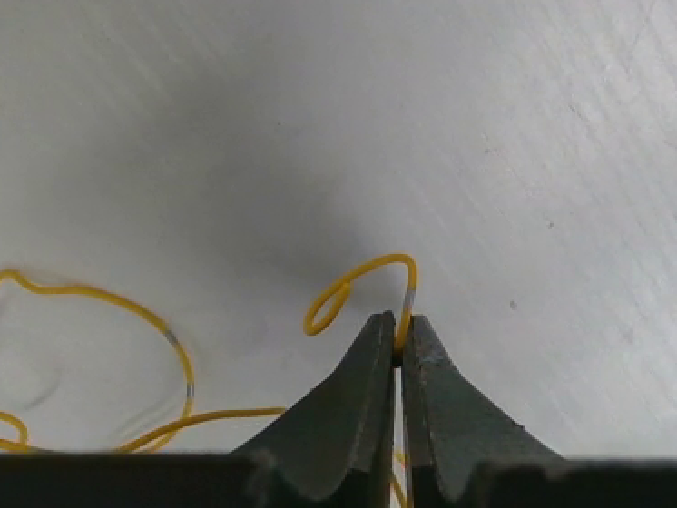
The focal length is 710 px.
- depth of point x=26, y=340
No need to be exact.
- I'd say 17 cm.
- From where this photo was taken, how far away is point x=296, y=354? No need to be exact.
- Depth: 16 cm.
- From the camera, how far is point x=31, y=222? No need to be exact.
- Somewhere near 15 cm.
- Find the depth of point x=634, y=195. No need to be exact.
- Roughly 14 cm from the viewpoint.
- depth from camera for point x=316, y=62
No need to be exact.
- Its depth is about 13 cm.
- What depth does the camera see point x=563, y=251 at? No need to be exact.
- 15 cm.
